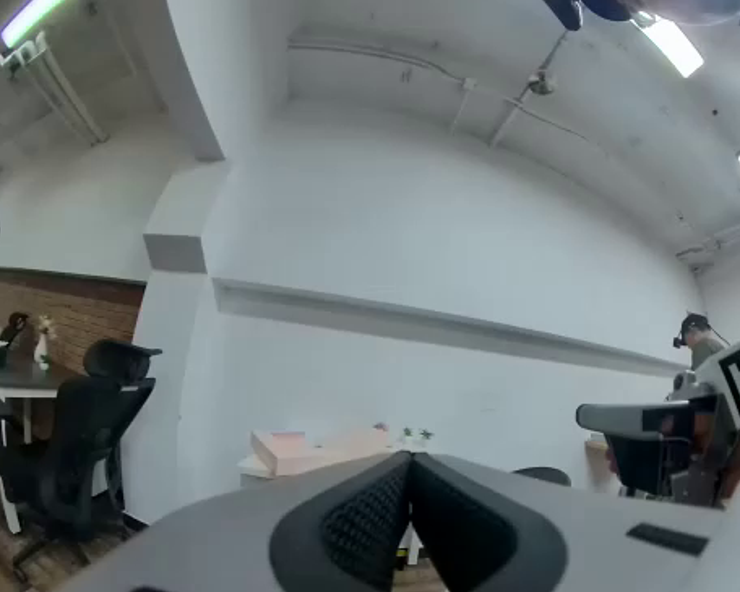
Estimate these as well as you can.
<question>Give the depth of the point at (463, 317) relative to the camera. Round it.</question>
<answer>135 cm.</answer>
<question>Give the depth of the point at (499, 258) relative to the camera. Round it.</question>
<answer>149 cm.</answer>
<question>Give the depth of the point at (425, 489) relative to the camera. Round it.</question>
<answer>8 cm.</answer>
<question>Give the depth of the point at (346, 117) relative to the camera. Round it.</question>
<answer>177 cm.</answer>
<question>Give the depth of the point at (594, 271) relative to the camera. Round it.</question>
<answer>159 cm.</answer>
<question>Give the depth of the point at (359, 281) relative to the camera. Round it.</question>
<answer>133 cm.</answer>
